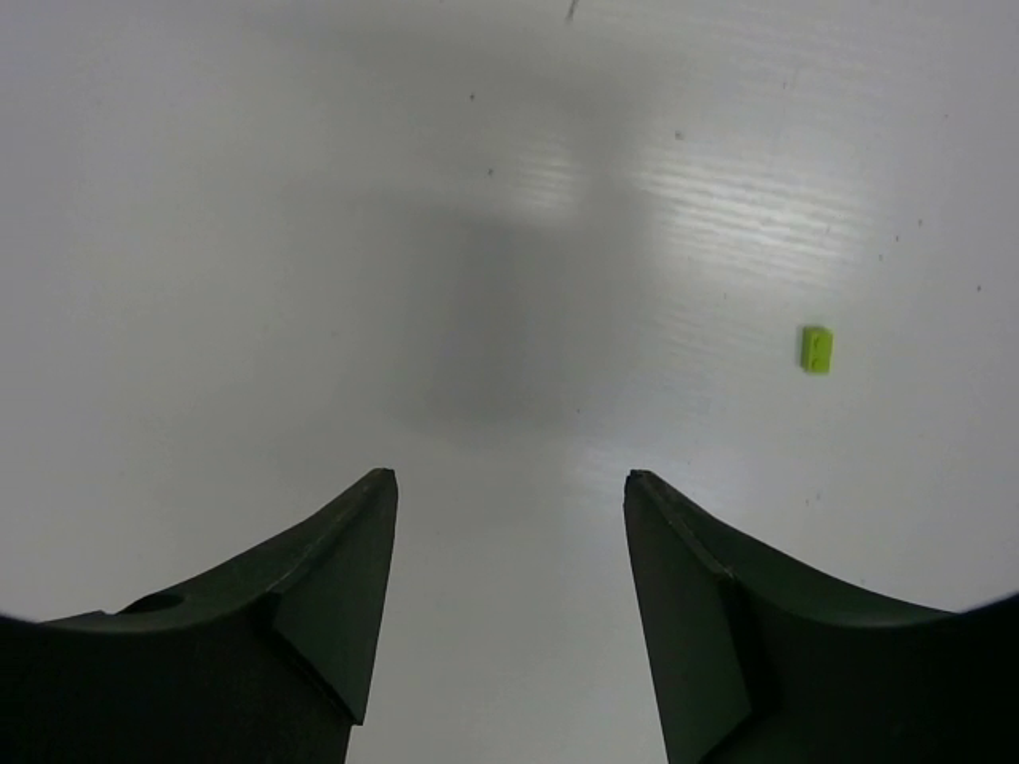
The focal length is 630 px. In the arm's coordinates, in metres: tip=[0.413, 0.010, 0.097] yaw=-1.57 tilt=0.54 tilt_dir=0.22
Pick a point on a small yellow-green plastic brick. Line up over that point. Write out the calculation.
Small yellow-green plastic brick: at (819, 338)
Where the gripper would land: (547, 354)
Offset right in the picture ≈ 0.104 m
Offset up in the picture ≈ 0.011 m
Picture right, in the arm's axes = (cos(yaw), sin(yaw)) = (cos(-1.57), sin(-1.57)) = (0.001, -1.000)
Picture up, in the arm's axes = (-sin(yaw), cos(yaw)) = (1.000, 0.001)
Move = offset right × picture right + offset up × picture up = 0.104 × (0.001, -1.000) + 0.011 × (1.000, 0.001) = (0.011, -0.104) m
Target = tip + move = (0.413, 0.010) + (0.011, -0.104) = (0.424, -0.094) m
Length of the move = √(0.011² + (-0.104)²) = 0.105 m
Lined up to begin with (within 0.02 m)? 0.105 ≥ 0.02, so no
